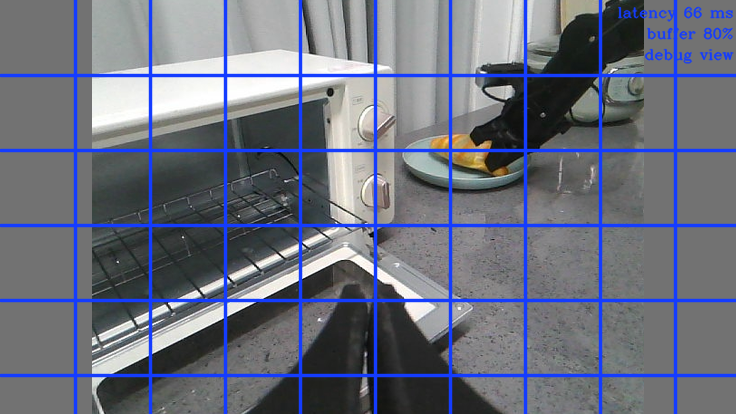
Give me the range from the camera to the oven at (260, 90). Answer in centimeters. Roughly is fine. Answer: about 35 cm
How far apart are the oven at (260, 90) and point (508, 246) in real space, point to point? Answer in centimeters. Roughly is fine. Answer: about 32 cm
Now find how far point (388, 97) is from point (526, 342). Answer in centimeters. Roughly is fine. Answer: about 25 cm
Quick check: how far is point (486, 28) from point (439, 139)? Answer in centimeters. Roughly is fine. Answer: about 36 cm
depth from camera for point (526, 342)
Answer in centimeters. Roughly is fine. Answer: about 37 cm
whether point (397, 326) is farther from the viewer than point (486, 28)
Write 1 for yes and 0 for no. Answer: 0
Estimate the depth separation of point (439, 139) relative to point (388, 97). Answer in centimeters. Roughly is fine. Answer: about 27 cm
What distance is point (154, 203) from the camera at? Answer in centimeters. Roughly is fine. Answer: about 49 cm
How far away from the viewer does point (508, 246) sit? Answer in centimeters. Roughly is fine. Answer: about 50 cm
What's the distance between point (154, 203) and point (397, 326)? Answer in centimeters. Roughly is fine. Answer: about 46 cm
